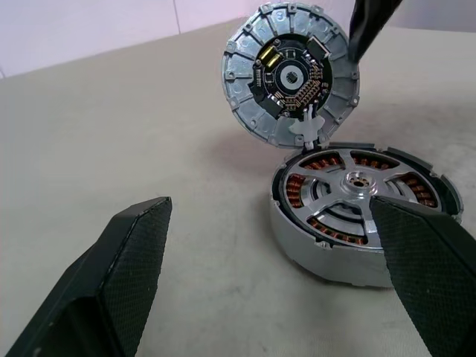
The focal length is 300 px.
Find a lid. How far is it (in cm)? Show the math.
Location: (290, 77)
Endpoints: (239, 28), (341, 123)
Span in pixels = √((341 - 239)² + (123 - 28)²) = 139 px
Physical span ≈ 8.4 cm
Depth = focal length · physical span / span in pixels = 300 · 8.4 / 139 = 18.1 cm
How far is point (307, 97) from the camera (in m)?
0.183
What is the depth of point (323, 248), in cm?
13.2
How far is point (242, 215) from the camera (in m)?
0.182
